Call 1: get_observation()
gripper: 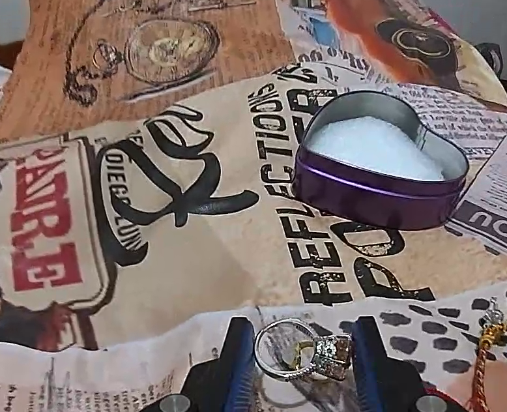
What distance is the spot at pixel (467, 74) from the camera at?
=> Around 59.4 centimetres.
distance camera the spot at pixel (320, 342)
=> That's 13.8 centimetres.
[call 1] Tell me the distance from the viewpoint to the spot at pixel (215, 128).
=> Roughly 29.3 centimetres from the viewpoint.
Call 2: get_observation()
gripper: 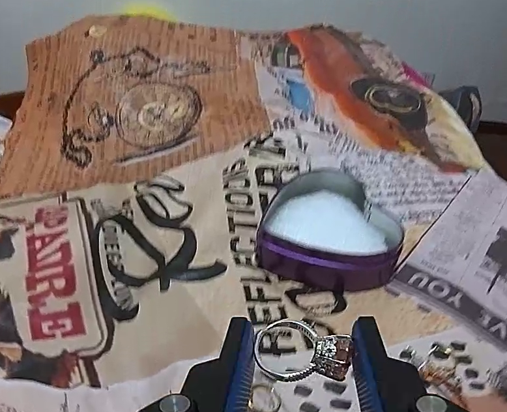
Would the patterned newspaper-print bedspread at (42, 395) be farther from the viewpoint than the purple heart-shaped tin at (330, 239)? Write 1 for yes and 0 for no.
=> 0
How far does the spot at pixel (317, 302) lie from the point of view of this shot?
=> Roughly 25.0 centimetres.
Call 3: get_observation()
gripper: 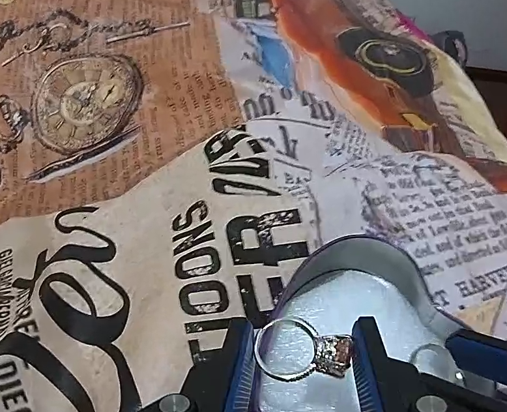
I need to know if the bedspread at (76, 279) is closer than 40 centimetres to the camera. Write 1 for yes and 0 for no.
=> 1
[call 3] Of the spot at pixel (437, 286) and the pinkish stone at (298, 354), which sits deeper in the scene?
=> The spot at pixel (437, 286) is deeper.
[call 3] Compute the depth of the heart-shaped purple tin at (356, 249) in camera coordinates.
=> It's roughly 17.6 centimetres from the lens.
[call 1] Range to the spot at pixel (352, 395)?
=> The camera is 12.9 centimetres from the spot at pixel (352, 395).
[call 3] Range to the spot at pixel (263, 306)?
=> Maybe 17.9 centimetres.
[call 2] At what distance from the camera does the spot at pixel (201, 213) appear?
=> 31.2 centimetres or so.
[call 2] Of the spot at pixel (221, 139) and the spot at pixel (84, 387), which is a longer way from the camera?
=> I'd go with the spot at pixel (221, 139).
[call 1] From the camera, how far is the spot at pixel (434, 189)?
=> Its depth is about 19.5 centimetres.
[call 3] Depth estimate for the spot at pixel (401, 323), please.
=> About 15.9 centimetres.
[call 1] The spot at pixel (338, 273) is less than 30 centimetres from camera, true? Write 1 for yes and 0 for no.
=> 1
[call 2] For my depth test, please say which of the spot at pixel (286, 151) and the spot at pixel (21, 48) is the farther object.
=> Probably the spot at pixel (21, 48).
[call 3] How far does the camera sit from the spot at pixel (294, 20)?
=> About 56.9 centimetres from the camera.
